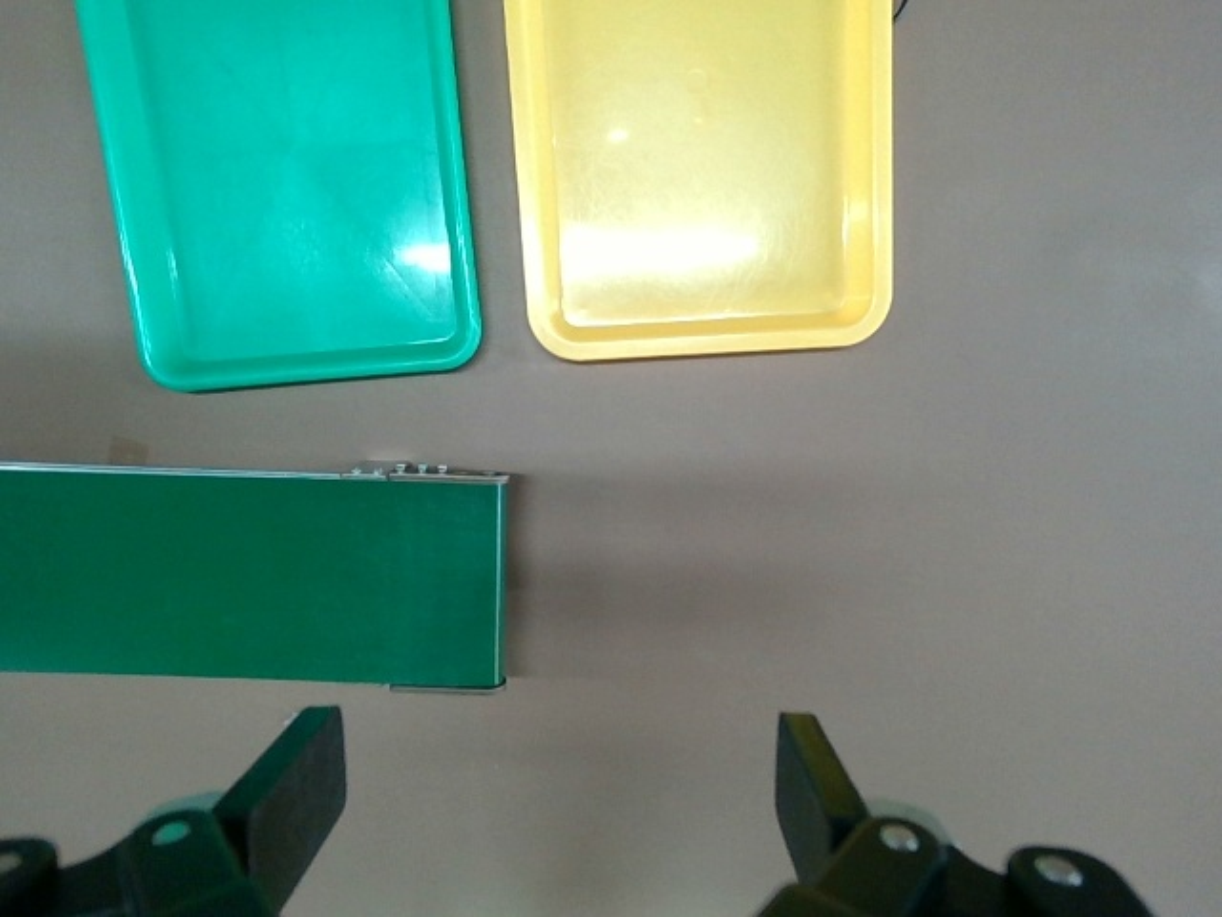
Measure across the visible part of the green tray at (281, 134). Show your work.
True size ~ 25.0 cm
Edge pixels: (113, 200), (463, 165)
Size in the image = sqrt((463 - 113)**2 + (200 - 165)**2) = 352 px
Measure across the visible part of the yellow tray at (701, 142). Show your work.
True size ~ 26.3 cm
Edge pixels: (520, 180), (890, 180)
Size in the image = 890 - 520 = 370 px
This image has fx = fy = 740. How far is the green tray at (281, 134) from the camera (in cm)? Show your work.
Depth = focal length * true size / size in the image = 740 * 25.0 / 352 = 52.6 cm
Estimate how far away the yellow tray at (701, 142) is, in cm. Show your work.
Depth = focal length * true size / size in the image = 740 * 26.3 / 370 = 52.6 cm
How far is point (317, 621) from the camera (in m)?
0.521
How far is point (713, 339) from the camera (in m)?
0.541
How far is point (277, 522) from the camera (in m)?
0.509
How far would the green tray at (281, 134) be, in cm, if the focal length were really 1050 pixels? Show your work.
Depth = focal length * true size / size in the image = 1050 * 25.0 / 352 = 74.6 cm
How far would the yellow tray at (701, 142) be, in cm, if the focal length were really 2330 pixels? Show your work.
Depth = focal length * true size / size in the image = 2330 * 26.3 / 370 = 165.6 cm
